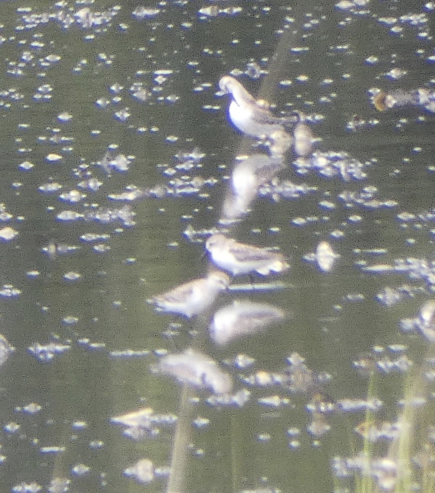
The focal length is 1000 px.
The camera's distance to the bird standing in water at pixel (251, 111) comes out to 1.57 m.
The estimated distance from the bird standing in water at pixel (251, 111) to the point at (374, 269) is 0.33 m.
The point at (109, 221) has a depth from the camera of 1.51 m.
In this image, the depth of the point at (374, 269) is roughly 1.44 m.
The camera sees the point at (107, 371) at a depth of 1.39 m.
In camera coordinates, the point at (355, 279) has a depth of 1.44 m.
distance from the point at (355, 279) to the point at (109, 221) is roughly 0.38 m
